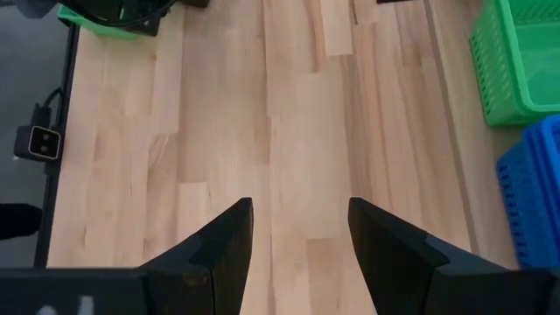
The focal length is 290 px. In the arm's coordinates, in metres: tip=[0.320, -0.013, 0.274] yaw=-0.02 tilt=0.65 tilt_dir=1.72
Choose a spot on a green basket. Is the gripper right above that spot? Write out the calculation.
Green basket: pixel (510, 73)
Going straight down, the gripper lands at: (312, 231)
Error right in the image ≈ 0.140 m
Error up in the image ≈ 0.097 m
Image right, in the arm's axes = (cos(yaw), sin(yaw)) = (cos(-0.02), sin(-0.02)) = (1.000, -0.020)
Image up, in the arm's axes = (-sin(yaw), cos(yaw)) = (0.020, 1.000)
Move = error right · image right + error up · image up = 0.140 · (1.000, -0.020) + 0.097 · (0.020, 1.000) = (0.142, 0.094) m
Goal = tip + move = (0.320, -0.013) + (0.142, 0.094) = (0.462, 0.081) m
Length of the move = √(0.142² + 0.094²) = 0.170 m
Lined up (within 0.02 m)? 0.170 ≥ 0.02, so no
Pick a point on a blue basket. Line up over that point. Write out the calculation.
Blue basket: pixel (529, 164)
Going straight down, the gripper lands at: (312, 231)
Error right in the image ≈ 0.140 m
Error up in the image ≈ 0.034 m
Image right, in the arm's axes = (cos(yaw), sin(yaw)) = (cos(-0.02), sin(-0.02)) = (1.000, -0.020)
Image up, in the arm's axes = (-sin(yaw), cos(yaw)) = (0.020, 1.000)
Move = error right · image right + error up · image up = 0.140 · (1.000, -0.020) + 0.034 · (0.020, 1.000) = (0.141, 0.031) m
Goal = tip + move = (0.320, -0.013) + (0.141, 0.031) = (0.461, 0.018) m
Length of the move = √(0.141² + 0.031²) = 0.144 m
Lined up already (within 0.02 m)? 0.144 ≥ 0.02, so no
